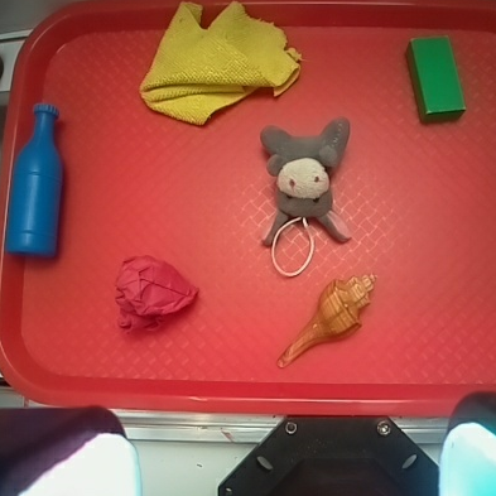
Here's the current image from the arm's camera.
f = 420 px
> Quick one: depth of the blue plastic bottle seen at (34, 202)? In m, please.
approximately 0.282 m
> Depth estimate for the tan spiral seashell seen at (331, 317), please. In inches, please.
approximately 10.4 in
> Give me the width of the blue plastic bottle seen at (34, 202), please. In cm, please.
approximately 3.4 cm
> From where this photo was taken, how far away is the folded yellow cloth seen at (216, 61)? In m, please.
approximately 0.298 m
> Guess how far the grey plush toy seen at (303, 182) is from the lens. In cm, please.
approximately 26.5 cm
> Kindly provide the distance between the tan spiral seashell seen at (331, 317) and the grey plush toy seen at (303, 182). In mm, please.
approximately 88 mm
